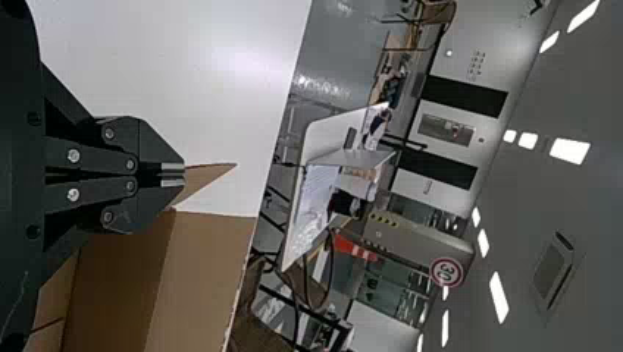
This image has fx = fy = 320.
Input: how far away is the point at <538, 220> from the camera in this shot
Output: Approximately 14.6 ft.
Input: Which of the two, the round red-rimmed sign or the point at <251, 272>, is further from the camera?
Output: The round red-rimmed sign is the farther one.
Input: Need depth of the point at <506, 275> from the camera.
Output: Maybe 16.2 ft.
